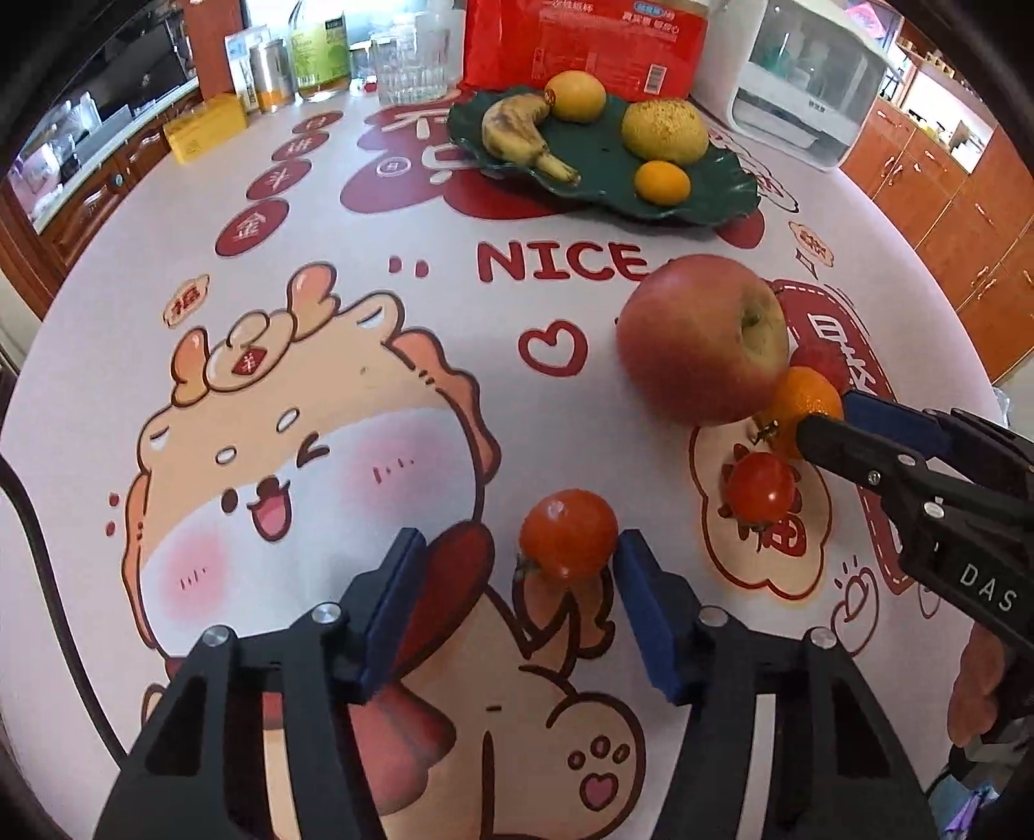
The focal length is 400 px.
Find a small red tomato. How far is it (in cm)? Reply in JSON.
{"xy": [569, 532], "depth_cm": 10.6}
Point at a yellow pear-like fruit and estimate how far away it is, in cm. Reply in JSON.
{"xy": [658, 129], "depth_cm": 19.7}
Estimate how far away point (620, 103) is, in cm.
26.3
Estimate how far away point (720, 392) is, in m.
0.11
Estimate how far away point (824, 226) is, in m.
0.26
